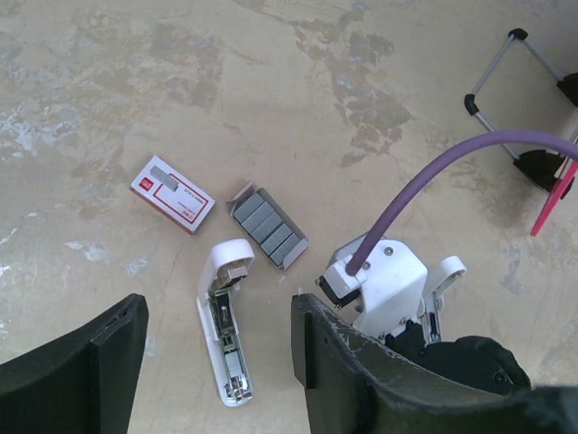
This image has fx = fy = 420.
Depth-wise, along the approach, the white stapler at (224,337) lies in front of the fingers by 9.5 centimetres.
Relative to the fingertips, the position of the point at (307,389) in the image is lower.
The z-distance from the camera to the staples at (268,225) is 40.5 centimetres.
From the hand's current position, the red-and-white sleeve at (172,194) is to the left.
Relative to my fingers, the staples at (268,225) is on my right.
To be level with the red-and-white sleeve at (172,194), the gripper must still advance 19.6 centimetres.
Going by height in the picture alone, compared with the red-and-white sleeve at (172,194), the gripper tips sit lower.
